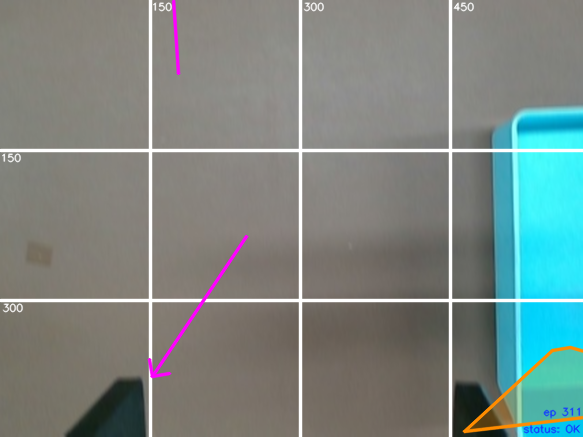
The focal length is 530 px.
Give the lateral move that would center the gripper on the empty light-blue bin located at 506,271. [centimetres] right 18.5 cm
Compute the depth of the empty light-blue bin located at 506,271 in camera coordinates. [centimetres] about 53.5 cm
